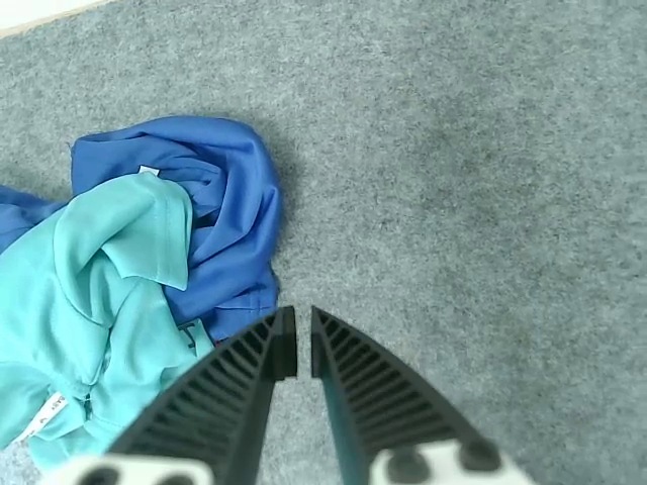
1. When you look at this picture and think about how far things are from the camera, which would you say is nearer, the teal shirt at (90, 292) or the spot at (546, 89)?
the teal shirt at (90, 292)
